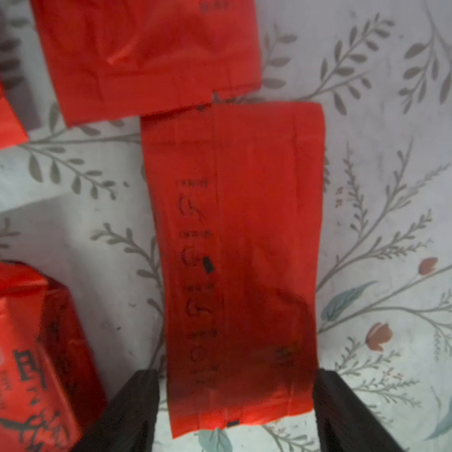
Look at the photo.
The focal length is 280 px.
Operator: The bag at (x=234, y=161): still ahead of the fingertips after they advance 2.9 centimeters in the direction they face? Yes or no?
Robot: No
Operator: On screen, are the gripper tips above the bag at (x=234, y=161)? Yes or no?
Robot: No
